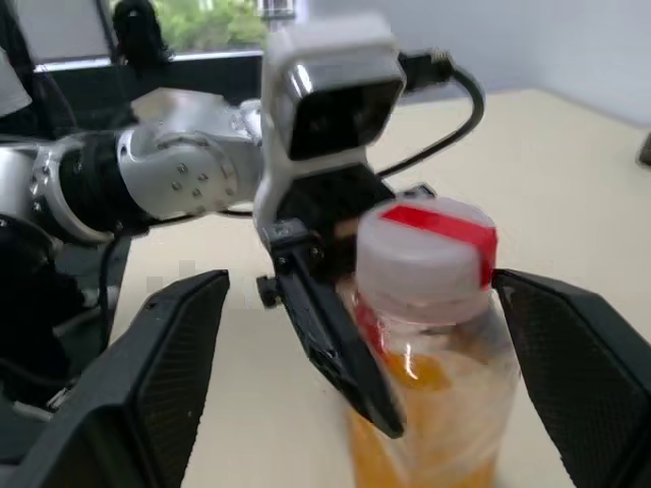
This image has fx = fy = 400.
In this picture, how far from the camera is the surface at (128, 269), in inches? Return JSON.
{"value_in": 14.9}
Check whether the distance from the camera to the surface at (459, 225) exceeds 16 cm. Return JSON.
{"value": false}
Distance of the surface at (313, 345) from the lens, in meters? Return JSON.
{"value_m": 0.136}
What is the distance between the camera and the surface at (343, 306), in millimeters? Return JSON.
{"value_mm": 136}
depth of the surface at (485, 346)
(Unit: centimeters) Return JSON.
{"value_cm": 11.6}
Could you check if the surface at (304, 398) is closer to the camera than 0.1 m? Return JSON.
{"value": false}
